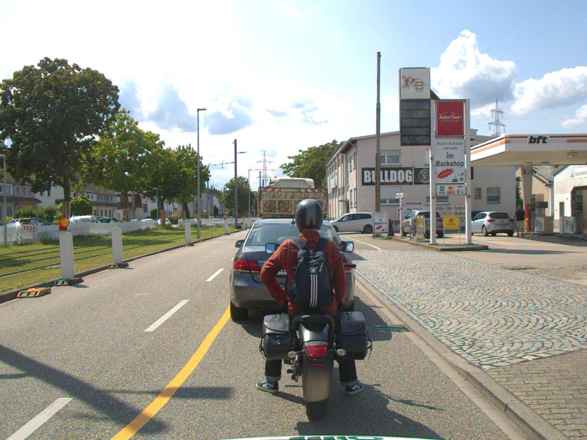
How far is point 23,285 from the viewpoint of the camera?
13186 mm

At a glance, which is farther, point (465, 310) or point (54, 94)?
point (54, 94)

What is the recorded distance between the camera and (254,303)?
7927mm

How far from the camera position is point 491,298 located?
10.3 metres

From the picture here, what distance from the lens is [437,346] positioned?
702cm

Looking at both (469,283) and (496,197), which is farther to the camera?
(496,197)

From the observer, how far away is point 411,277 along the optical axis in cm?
1395

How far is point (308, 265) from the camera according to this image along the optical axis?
14.9 ft

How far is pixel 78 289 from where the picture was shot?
13342mm

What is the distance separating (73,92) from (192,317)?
3377 cm

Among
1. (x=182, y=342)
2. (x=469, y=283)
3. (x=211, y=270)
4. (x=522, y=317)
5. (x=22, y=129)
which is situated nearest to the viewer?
(x=182, y=342)

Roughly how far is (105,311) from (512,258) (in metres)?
13.5

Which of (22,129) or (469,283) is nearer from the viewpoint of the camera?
(469,283)

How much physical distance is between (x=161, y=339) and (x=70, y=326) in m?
1.91

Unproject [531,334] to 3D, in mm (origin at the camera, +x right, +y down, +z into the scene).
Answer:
(2956, 1358, 7302)

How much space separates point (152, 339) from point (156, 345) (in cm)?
27

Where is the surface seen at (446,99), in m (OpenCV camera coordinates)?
(6.63, -4.97, 25.54)

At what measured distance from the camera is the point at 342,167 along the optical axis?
6326 cm

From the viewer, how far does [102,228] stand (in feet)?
157

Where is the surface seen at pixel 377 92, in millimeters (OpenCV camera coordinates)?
(5204, -7556, 36652)

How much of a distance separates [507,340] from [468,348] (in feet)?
2.40

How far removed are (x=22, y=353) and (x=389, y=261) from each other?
511 inches

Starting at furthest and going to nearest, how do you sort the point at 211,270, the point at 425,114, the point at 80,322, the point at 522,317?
the point at 425,114
the point at 211,270
the point at 80,322
the point at 522,317
